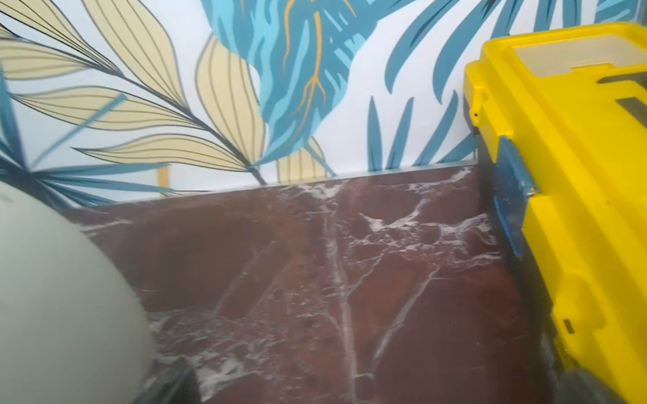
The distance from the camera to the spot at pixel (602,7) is 0.402 m.
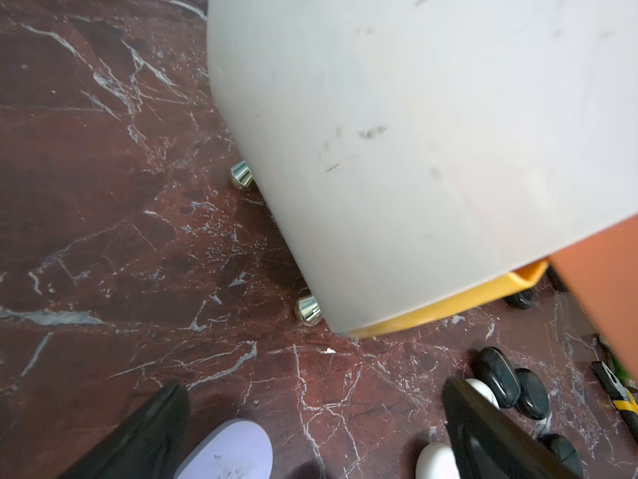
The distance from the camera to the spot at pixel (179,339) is 0.180 m.
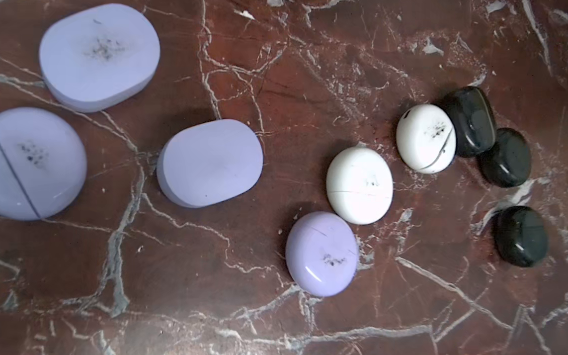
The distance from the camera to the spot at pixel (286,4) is 0.248 m.
